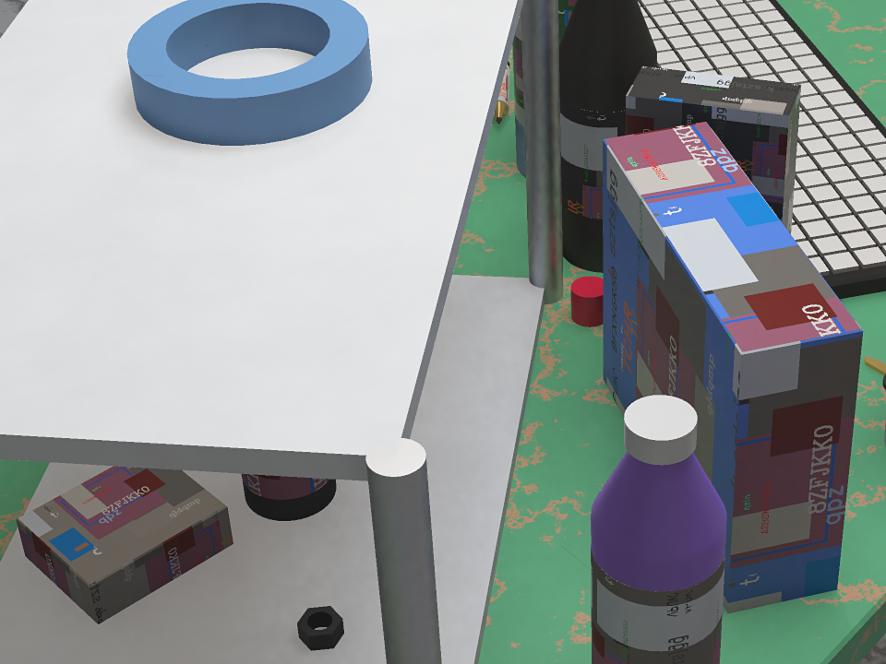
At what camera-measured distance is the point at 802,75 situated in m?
1.315

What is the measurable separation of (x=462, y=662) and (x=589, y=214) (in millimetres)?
354

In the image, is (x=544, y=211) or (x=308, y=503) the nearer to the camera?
(x=308, y=503)

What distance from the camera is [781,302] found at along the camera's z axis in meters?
0.845

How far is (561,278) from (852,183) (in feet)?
0.699

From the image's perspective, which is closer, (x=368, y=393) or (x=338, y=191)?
(x=368, y=393)

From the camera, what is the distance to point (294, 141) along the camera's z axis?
82.1cm

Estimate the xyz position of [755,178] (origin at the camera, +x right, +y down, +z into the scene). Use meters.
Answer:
(0.169, -0.083, 0.999)

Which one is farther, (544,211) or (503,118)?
(503,118)

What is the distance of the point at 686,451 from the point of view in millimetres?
755

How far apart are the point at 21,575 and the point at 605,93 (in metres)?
0.432

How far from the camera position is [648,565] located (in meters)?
0.770

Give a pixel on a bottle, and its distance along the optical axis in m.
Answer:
(657, 545), 0.766 m

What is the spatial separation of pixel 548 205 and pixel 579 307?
6.5 cm

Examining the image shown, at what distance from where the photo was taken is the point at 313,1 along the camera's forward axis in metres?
0.880

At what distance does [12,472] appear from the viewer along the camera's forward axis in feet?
3.374

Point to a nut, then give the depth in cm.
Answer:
(317, 621), 89.9 cm

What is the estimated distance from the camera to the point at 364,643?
0.891 metres

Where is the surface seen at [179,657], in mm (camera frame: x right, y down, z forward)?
(-127, 157, 890)
